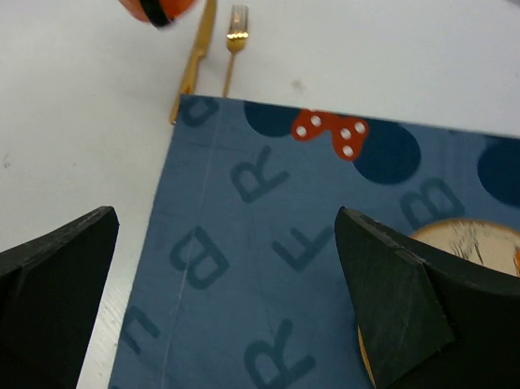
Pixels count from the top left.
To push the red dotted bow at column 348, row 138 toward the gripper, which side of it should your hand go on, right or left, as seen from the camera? right
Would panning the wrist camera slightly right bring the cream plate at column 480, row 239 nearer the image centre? yes
